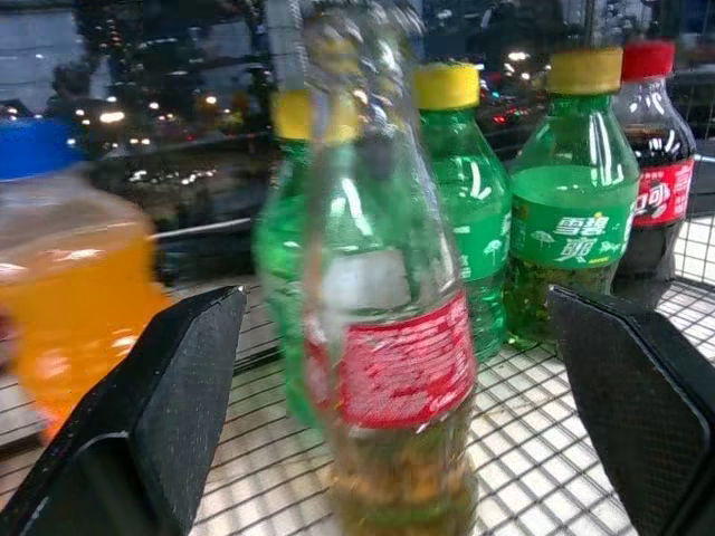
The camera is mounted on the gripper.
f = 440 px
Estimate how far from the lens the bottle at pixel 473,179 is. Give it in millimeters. 198 millimeters
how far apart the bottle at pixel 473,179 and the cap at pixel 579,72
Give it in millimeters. 66 millimeters
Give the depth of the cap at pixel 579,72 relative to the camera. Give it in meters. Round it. 0.19 meters
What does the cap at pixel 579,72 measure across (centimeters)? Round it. 2 centimeters
